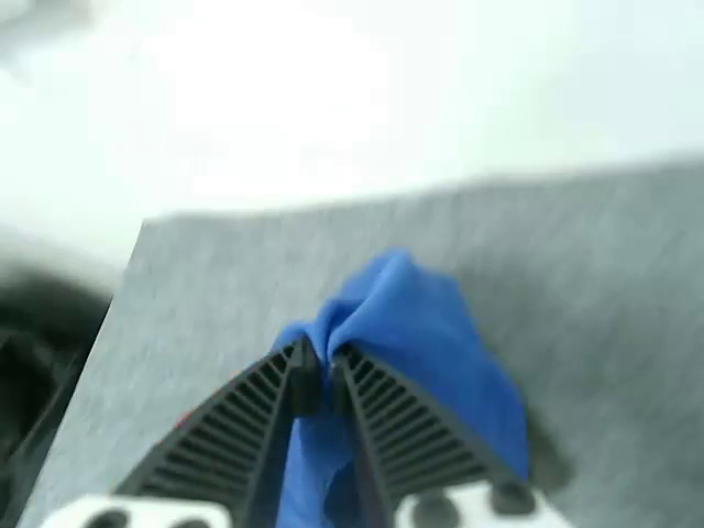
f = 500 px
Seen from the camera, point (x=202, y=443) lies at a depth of 0.091 m.
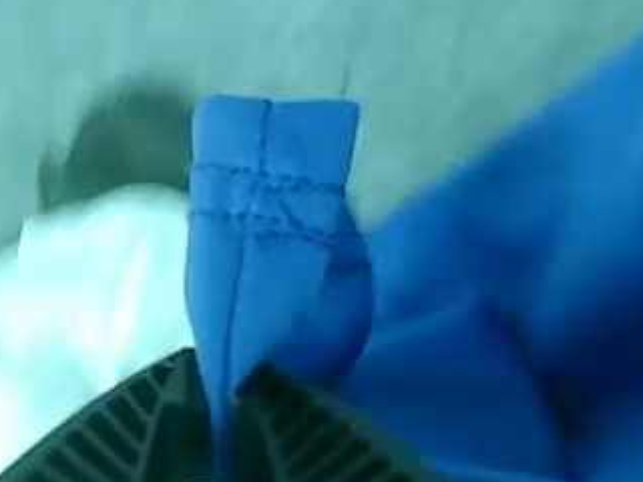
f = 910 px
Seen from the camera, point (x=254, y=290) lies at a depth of 0.123 m.
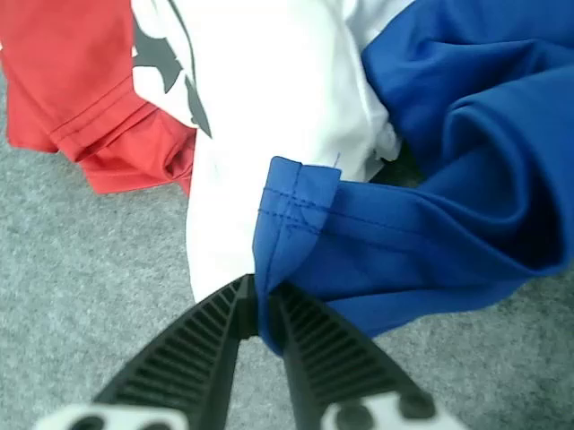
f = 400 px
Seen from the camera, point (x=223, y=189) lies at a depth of 0.180 m.
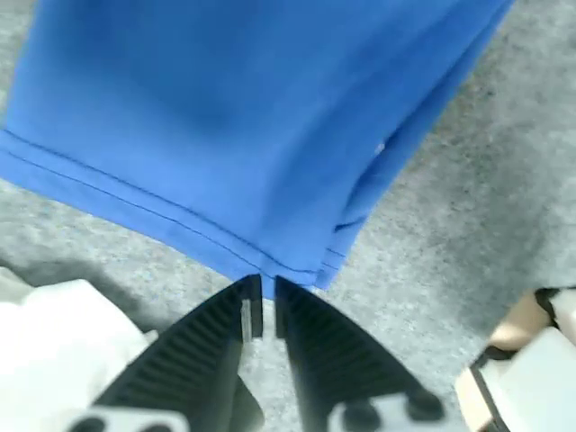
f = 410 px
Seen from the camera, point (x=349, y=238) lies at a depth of 0.194 m.
